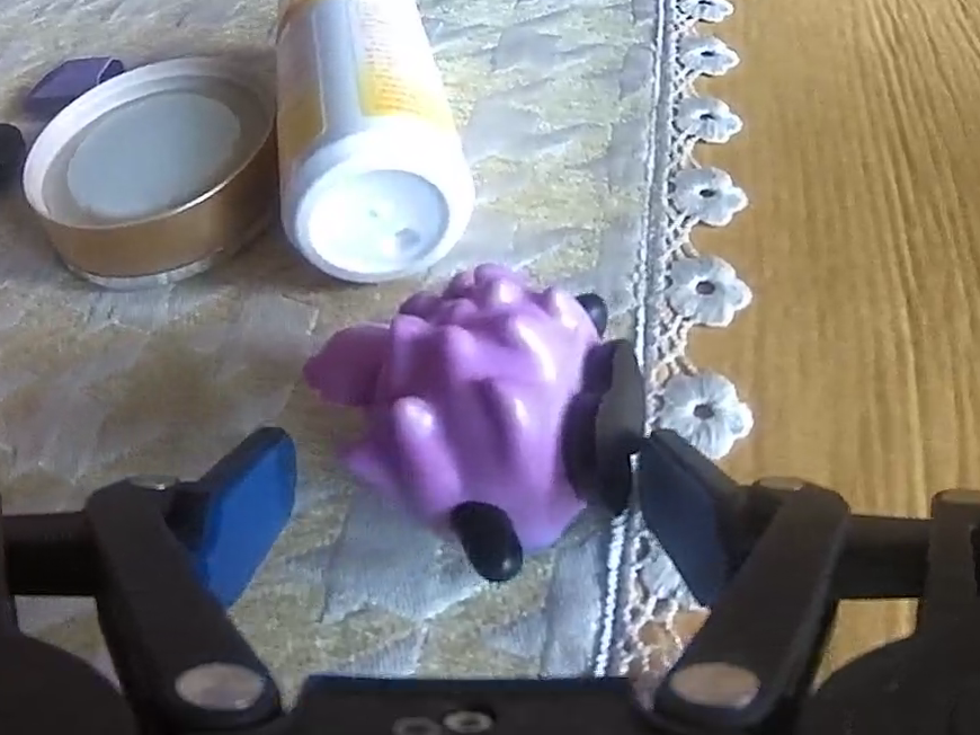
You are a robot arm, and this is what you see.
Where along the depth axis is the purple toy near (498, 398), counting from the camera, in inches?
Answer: 4.9 in
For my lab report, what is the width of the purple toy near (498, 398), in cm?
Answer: 4.5 cm
